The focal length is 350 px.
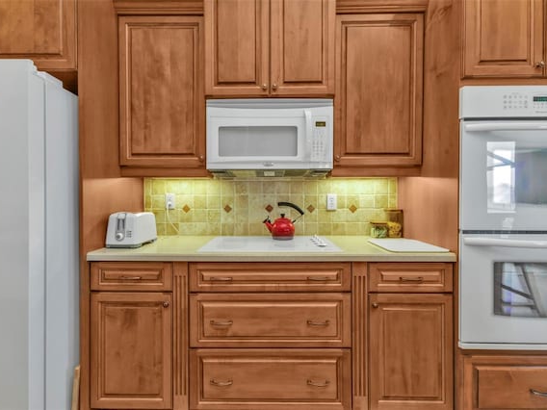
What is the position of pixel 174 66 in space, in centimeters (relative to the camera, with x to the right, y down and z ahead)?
(-57, -80, 200)

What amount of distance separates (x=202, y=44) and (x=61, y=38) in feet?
2.36

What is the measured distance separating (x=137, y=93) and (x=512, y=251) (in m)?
2.12

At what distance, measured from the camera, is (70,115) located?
1.70 metres

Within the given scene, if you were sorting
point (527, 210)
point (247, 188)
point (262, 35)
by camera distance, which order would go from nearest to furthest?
point (527, 210) < point (262, 35) < point (247, 188)

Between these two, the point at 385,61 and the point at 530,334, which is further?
the point at 385,61

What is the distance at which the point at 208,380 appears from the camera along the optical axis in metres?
1.72

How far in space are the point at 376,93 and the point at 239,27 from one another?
87 centimetres

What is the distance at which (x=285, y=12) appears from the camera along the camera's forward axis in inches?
76.9

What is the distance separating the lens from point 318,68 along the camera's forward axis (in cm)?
197

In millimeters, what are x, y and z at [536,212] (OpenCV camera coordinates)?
(1224, 34, 1650)

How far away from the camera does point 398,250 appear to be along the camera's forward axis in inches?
69.5

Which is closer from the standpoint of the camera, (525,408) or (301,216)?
(525,408)

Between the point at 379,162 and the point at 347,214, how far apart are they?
0.48 m

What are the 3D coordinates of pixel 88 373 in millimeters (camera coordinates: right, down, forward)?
(-918, 837, 1693)

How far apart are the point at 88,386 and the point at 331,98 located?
198cm

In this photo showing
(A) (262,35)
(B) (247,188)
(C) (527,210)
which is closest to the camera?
(C) (527,210)

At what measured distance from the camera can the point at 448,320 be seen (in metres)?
1.72

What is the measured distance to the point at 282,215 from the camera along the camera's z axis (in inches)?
89.2

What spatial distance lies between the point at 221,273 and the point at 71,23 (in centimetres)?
146

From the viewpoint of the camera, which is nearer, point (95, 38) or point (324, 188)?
point (95, 38)

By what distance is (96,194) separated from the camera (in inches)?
71.0

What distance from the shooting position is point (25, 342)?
1439 mm
